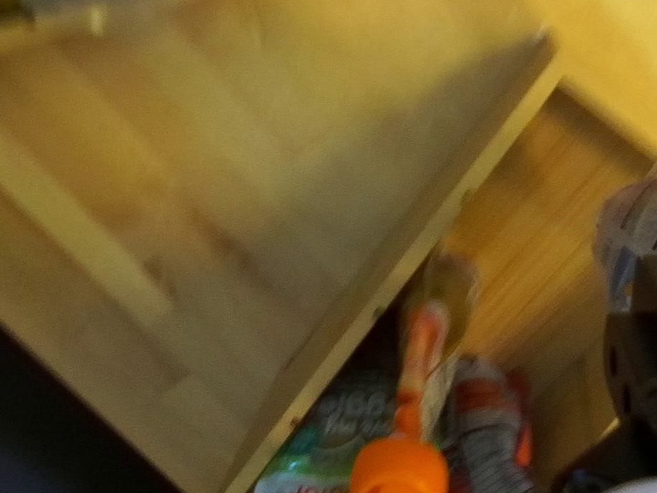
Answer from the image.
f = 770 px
The distance between the lens and the spot at (192, 64) is 381 millimetres.
The distance between the lens and the spot at (25, 333) is 478 millimetres.
The distance between the lens and the spot at (93, 5) is 282 millimetres.
The distance between the lens and the spot at (539, 283) is 378 millimetres.
